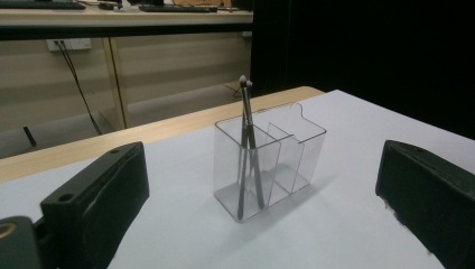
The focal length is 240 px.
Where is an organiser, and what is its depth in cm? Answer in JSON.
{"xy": [264, 172], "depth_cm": 24.8}
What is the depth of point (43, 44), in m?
1.05
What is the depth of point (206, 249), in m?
0.24
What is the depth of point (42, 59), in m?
1.07
